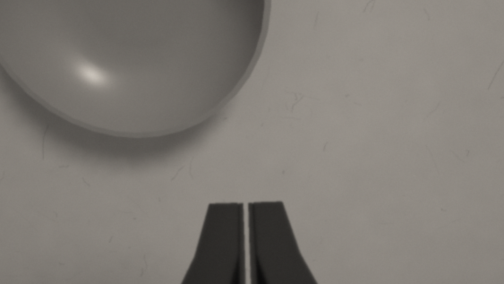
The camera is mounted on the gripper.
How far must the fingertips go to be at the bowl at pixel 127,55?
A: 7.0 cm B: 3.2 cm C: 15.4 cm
C
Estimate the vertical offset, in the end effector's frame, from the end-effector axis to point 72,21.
1.4 cm up
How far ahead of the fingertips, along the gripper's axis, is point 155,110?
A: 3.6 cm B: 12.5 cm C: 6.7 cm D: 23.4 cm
B
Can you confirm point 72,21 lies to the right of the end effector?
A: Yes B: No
B
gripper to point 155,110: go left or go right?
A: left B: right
A
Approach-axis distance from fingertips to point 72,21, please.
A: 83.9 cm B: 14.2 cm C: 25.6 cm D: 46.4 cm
B
